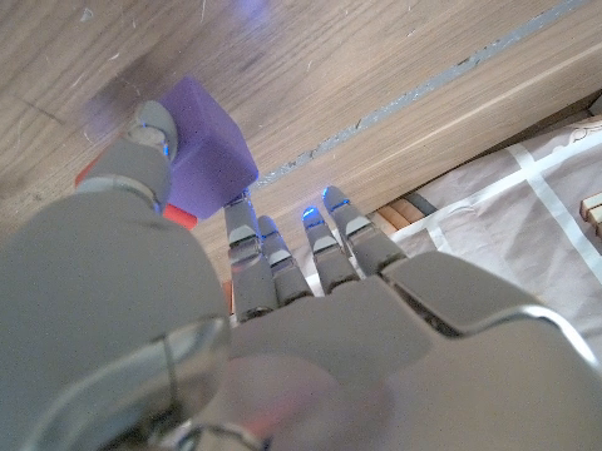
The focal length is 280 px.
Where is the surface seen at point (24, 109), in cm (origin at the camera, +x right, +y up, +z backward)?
(-18.2, 7.0, -18.0)

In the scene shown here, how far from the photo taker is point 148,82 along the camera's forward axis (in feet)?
0.635

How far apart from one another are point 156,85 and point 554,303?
0.536m

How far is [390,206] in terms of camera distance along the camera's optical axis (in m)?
0.530

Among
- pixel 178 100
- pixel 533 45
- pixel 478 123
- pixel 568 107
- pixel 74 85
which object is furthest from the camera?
pixel 568 107

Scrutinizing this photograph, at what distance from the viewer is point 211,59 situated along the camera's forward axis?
0.196 metres

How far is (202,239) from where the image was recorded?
41.8 centimetres

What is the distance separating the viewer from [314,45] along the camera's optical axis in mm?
214

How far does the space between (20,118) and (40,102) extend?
0.065ft

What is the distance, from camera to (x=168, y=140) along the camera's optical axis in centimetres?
11.7

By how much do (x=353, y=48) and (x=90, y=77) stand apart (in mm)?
187

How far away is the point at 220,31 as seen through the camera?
18.2 centimetres

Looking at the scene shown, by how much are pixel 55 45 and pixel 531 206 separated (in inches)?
22.35

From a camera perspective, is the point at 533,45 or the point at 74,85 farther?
the point at 533,45

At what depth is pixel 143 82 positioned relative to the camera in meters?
0.192

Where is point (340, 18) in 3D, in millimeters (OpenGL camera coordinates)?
(28, 135, -203)

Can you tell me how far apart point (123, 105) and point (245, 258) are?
0.517 feet

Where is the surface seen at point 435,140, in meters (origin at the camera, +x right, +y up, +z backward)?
(0.185, 0.107, -0.395)

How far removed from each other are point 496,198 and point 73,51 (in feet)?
1.759

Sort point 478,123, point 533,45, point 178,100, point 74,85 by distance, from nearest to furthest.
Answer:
1. point 178,100
2. point 74,85
3. point 533,45
4. point 478,123

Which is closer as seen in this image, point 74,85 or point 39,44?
point 39,44

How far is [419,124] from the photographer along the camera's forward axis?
0.349 metres

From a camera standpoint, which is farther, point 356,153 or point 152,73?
point 356,153
